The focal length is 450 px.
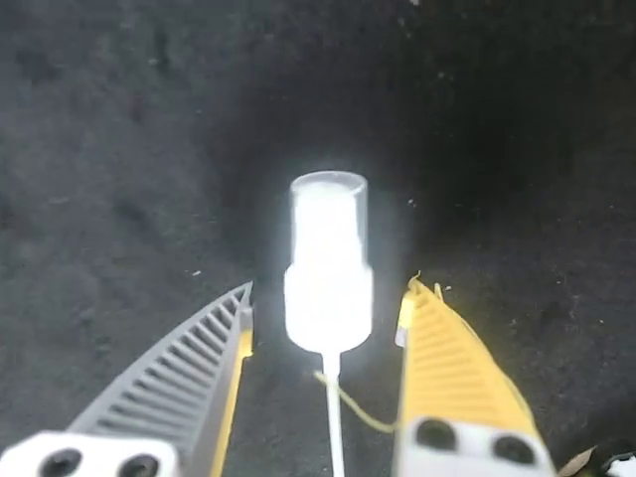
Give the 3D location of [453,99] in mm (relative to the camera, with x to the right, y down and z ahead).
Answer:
(36, -32, 111)

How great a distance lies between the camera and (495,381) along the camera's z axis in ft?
0.29

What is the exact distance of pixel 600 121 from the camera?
0.380 feet

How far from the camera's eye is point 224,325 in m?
0.11

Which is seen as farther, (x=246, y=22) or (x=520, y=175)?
(x=520, y=175)

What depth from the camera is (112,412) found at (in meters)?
0.08

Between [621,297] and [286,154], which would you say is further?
[621,297]

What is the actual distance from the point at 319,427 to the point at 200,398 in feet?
0.28

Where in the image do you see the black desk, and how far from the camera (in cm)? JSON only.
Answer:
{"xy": [119, 119], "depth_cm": 10.4}

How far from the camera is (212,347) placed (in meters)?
0.10

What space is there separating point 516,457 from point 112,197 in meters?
0.10

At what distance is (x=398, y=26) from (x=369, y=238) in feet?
0.18

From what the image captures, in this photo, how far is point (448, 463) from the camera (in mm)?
73

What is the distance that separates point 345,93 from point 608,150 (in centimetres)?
7.3

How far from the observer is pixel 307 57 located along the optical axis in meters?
0.10

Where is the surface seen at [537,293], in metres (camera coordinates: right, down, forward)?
(0.072, 0.019, 0.141)

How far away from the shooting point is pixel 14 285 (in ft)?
0.41

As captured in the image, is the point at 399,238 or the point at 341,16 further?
the point at 399,238
